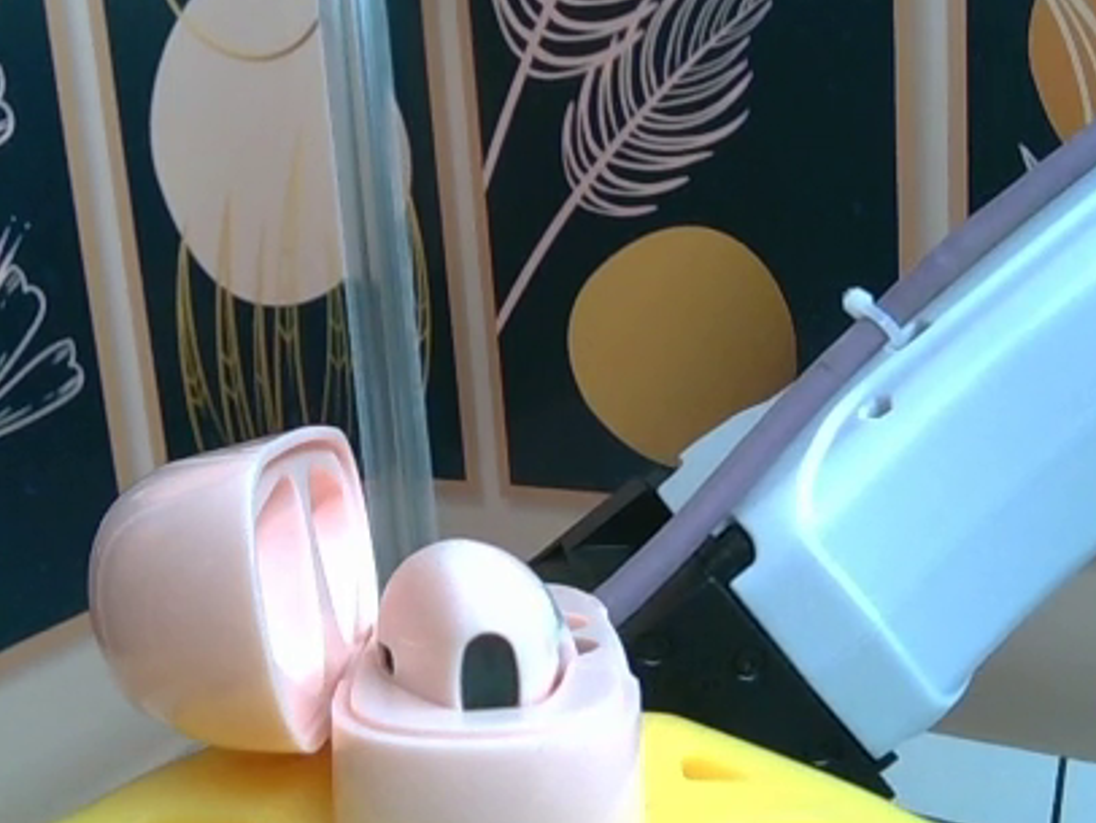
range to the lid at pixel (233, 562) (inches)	2.7
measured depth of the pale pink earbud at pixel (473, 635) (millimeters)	66
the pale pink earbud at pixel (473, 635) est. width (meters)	0.013
